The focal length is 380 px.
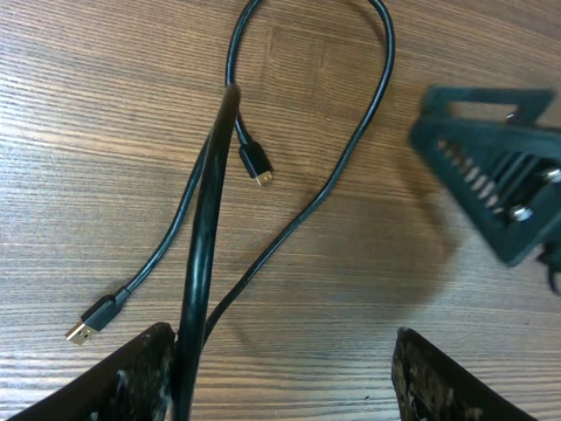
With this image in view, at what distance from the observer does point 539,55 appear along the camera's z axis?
30.9cm

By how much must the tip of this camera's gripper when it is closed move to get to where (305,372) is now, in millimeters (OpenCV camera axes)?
(17, 84, 179)

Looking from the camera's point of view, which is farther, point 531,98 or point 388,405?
point 388,405

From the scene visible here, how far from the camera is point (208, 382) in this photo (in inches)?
10.04

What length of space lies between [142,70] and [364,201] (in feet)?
0.56

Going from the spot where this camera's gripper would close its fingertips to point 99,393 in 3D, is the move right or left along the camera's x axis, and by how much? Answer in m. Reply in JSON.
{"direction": "left", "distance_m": 0.030}

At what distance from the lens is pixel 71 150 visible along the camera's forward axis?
0.22 metres

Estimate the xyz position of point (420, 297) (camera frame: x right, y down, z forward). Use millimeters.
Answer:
(110, 69, 295)

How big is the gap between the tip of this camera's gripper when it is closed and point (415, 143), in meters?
0.13

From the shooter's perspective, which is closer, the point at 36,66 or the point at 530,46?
the point at 36,66

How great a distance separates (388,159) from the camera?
0.28 meters

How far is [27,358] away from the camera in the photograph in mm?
224

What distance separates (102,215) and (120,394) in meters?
0.18

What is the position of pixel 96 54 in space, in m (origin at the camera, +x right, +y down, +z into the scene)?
(-0.107, -0.091, 0.221)

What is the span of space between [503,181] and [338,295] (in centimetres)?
14.1

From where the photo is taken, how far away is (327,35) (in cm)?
25.8

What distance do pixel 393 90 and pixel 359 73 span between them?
29 mm

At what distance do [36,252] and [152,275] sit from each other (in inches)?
2.59

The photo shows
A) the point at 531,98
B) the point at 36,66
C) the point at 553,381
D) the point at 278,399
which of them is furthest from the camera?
the point at 553,381

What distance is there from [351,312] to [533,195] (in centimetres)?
15.3

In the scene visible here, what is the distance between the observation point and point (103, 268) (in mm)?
232

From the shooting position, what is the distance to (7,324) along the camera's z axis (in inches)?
8.67

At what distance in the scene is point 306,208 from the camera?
0.26 metres

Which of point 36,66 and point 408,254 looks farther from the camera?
point 408,254

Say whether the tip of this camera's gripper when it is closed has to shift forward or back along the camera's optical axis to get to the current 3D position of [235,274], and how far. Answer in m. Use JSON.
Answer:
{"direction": "forward", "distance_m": 0.159}

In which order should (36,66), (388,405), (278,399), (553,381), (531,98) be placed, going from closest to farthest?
(36,66)
(531,98)
(278,399)
(388,405)
(553,381)

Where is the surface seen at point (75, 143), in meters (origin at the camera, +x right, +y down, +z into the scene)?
(-0.119, -0.039, 0.222)
